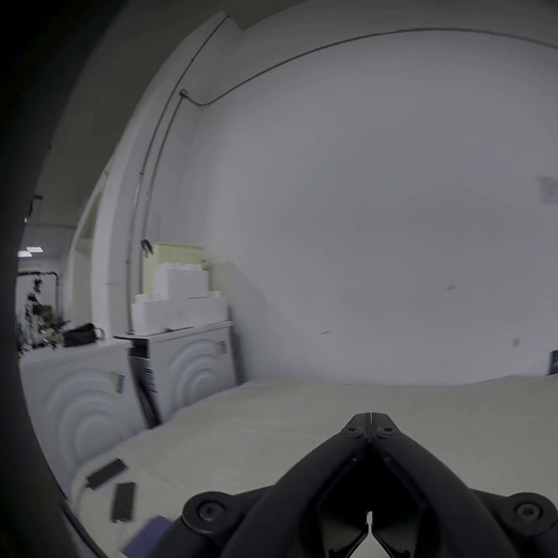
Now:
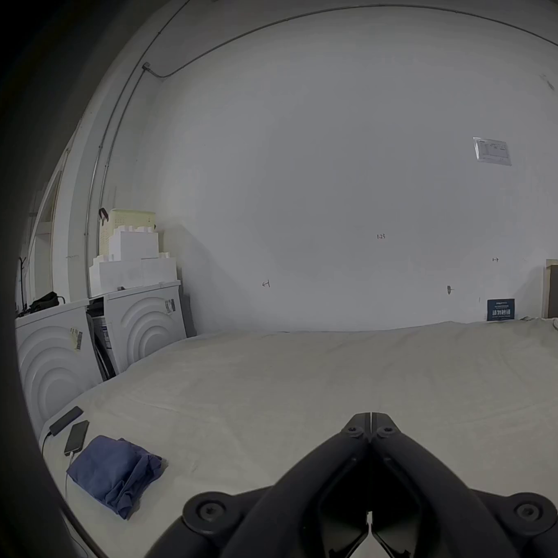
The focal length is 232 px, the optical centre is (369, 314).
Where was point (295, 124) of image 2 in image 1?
[351, 162]
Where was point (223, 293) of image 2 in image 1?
[278, 338]
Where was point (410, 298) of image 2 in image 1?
[477, 352]
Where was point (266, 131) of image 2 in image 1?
[321, 168]
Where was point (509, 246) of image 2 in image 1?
out of view
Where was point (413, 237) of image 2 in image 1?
[481, 288]
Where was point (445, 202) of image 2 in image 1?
[512, 251]
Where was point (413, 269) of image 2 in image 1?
[481, 323]
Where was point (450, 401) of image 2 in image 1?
[535, 479]
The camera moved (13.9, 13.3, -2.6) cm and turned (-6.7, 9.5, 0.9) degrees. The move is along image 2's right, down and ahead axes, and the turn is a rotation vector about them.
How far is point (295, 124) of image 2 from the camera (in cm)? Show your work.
In image 1: (351, 162)
Lens distortion: too large to triangulate
Estimated depth ~ 99.1 cm
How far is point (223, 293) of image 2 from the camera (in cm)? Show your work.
In image 1: (278, 338)
Lens distortion: too large to triangulate
Estimated depth ~ 122.0 cm
